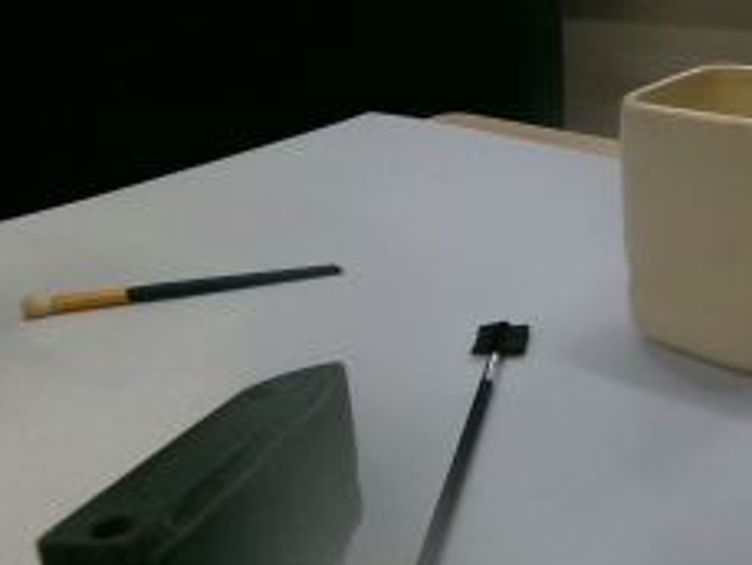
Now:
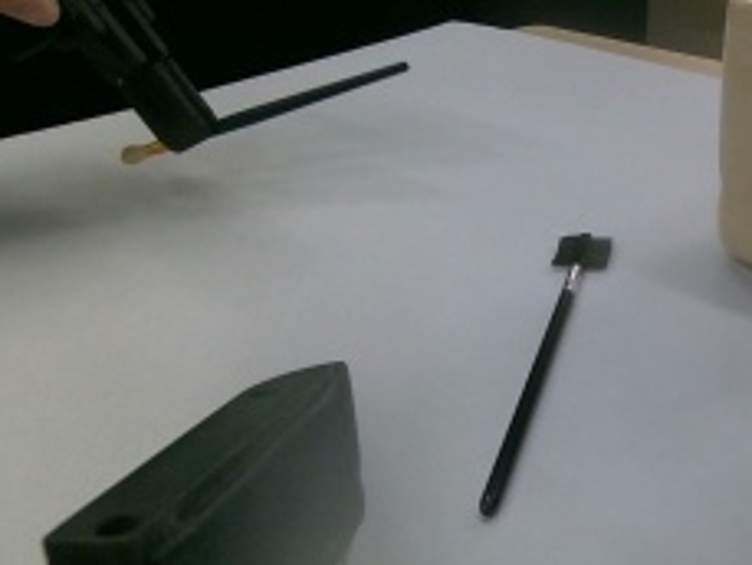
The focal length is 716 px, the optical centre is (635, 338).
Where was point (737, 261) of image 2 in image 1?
[649, 340]
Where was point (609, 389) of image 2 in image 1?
[529, 476]
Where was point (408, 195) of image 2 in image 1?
[326, 290]
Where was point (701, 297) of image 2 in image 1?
[616, 378]
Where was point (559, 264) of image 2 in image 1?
[478, 353]
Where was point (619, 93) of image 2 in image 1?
[533, 179]
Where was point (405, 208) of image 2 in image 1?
[323, 304]
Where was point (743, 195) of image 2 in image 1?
[650, 279]
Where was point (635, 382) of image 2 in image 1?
[554, 467]
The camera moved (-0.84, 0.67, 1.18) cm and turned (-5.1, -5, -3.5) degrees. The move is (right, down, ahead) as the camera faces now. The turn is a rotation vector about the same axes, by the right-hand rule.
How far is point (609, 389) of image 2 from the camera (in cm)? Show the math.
In image 1: (529, 476)
Lens distortion: small
Corrected for the turn = (529, 476) rotated by (5.1, 5, 3.5) degrees = (587, 405)
Disparity in x = 587 - 609 = -22 px
Pixels from centre = 587 - 635 = -48 px
Depth = (focal length · move right - pixels from centre · move ahead) / disparity = (716 · (-0.84) - (-48) · 1.18) / (-22) = (-601.44 - (-56.64)) / (-22) = -544.8 / (-22) = 24.8 cm
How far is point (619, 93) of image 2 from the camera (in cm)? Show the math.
In image 1: (533, 179)
Lens distortion: small
Corrected for the turn = (533, 179) rotated by (5.1, 5, 3.5) degrees = (606, 108)
Disparity in y = 108 - 93 = 15 px
Pixels from centre = 108 - 338 = -230 px
Depth = (focal length · move down - pixels from centre · move ahead) / disparity = (716 · 0.67 - (-230) · 1.18) / 15 = (479.72 - (-271.4)) / 15 = 751.12 / 15 = 50.1 cm
